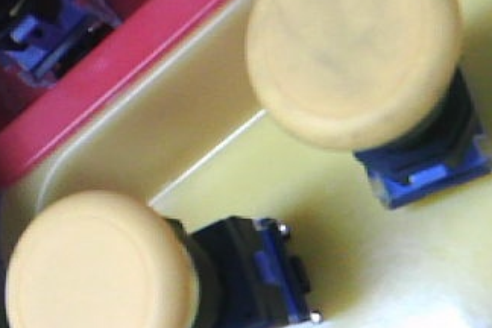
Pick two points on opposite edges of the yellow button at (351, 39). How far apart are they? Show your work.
Actual size ≈ 3.8 cm
Endpoints: (246, 39), (460, 39)
Size in the image = 460 − 246 = 214 px
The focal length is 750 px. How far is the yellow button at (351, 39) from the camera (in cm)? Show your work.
Depth = focal length × actual size ÷ size in the image = 750 × 3.8 ÷ 214 = 13.3 cm
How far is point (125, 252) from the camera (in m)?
0.138
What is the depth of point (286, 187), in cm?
21.4
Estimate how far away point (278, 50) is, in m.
0.132
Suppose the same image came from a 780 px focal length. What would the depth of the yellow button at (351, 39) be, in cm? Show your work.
Depth = focal length × actual size ÷ size in the image = 780 × 3.8 ÷ 214 = 13.9 cm
